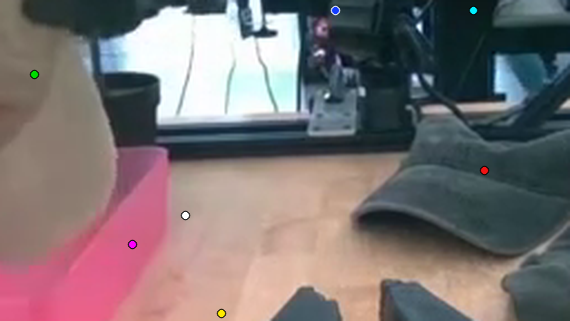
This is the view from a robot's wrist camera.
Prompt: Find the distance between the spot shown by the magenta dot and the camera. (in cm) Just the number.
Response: 51.1

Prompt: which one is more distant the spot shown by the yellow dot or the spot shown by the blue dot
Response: spot shown by the blue dot

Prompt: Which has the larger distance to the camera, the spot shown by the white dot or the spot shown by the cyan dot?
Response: spot shown by the cyan dot

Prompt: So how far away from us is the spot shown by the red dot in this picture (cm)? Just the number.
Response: 57.6

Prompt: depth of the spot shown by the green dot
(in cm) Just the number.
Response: 42.2

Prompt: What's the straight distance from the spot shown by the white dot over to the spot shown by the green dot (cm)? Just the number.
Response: 24.2

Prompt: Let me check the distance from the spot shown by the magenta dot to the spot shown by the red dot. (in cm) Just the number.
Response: 28.0

